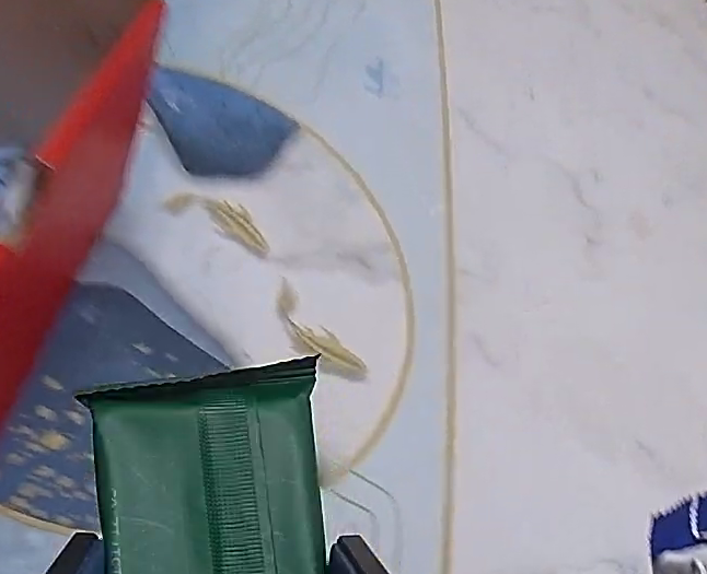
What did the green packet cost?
Can't tell from the photo.

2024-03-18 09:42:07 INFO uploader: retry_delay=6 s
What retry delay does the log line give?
6 s

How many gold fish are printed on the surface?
Two.

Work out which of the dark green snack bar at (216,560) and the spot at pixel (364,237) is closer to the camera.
The dark green snack bar at (216,560), I think.

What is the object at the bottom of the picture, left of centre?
It is a sealed green packet with a ridged seam down its back.

